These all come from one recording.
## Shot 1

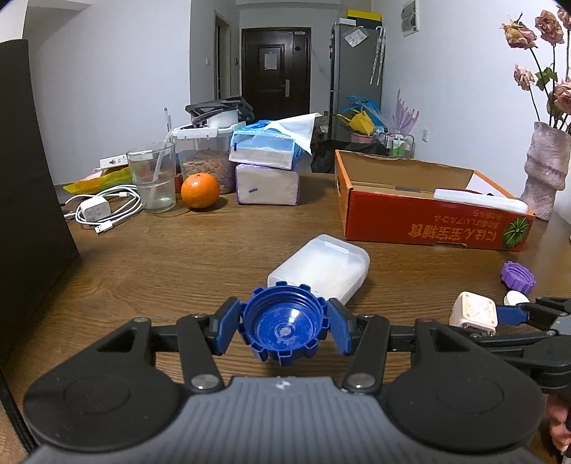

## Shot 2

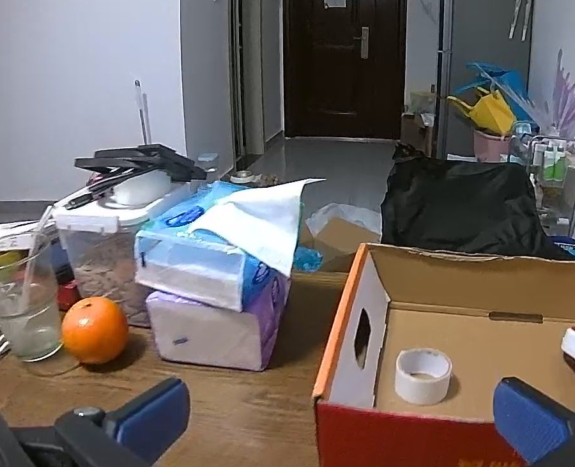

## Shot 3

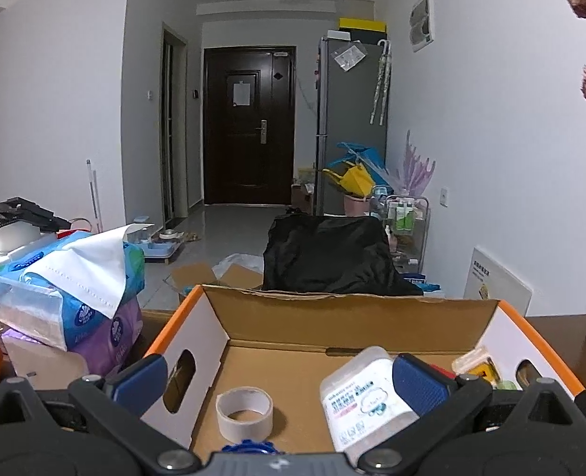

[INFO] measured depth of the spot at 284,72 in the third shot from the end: 3.97 metres
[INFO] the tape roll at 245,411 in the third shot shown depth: 0.27 metres
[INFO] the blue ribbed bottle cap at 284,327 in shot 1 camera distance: 0.15 metres
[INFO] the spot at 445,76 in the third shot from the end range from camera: 1.24 metres
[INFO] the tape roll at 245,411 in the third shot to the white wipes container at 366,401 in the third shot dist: 0.11 metres
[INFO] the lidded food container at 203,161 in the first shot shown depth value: 0.45 metres
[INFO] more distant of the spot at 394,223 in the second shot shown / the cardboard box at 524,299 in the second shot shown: The spot at 394,223 in the second shot shown
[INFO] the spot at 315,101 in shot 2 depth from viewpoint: 4.66 metres
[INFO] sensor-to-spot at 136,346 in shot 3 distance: 0.36 metres
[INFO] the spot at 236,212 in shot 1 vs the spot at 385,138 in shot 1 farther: The spot at 385,138 in shot 1
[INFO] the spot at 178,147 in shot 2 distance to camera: 2.71 metres
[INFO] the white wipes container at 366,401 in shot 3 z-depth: 0.22 metres
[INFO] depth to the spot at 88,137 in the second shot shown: 2.76 metres
